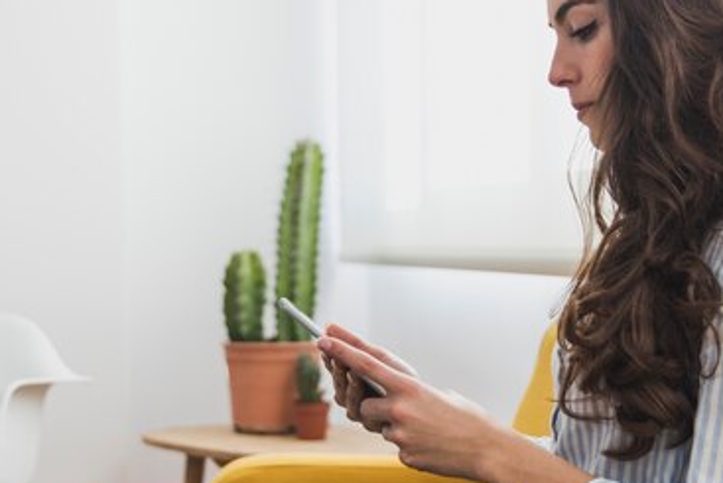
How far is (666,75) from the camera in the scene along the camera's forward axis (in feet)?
4.48

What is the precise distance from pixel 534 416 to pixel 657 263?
2.47ft

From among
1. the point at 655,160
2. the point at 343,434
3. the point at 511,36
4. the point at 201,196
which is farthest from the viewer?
the point at 201,196

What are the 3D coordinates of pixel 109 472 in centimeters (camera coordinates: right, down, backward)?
(-65, 60, -375)

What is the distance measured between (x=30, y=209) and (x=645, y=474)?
2570 millimetres

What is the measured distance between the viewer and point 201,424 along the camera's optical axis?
3.72m

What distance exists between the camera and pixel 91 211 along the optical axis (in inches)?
146

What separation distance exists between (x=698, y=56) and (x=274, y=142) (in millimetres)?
2620

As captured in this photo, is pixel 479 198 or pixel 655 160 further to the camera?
pixel 479 198

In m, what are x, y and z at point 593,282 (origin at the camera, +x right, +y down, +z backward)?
(0.22, 0.04, -1.39)

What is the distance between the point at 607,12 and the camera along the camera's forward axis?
1.43 meters

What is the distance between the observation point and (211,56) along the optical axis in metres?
3.89

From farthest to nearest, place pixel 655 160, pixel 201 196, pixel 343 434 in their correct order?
pixel 201 196
pixel 343 434
pixel 655 160

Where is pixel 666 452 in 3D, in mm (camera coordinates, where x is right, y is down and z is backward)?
(286, 197, -1339)

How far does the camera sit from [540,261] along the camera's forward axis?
256 cm

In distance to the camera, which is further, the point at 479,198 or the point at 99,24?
the point at 99,24

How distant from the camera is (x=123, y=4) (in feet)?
12.4

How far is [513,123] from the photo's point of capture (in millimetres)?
2717

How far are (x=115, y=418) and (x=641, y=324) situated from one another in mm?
2631

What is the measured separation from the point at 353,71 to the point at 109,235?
0.75m

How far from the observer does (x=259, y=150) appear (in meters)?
3.92

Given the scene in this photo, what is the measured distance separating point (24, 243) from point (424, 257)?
1068 mm

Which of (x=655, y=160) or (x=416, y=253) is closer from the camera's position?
(x=655, y=160)
